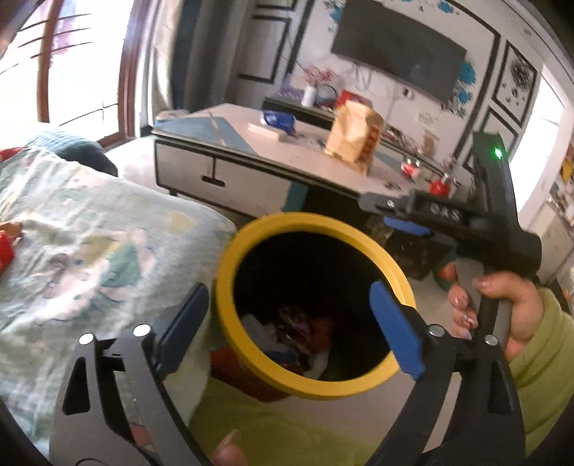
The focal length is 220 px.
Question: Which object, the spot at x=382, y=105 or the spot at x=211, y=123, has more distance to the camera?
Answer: spot at x=382, y=105

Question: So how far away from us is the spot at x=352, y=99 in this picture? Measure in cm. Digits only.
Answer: 182.0

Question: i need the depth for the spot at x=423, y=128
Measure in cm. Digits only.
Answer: 174.7

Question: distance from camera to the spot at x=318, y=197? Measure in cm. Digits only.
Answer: 72.2

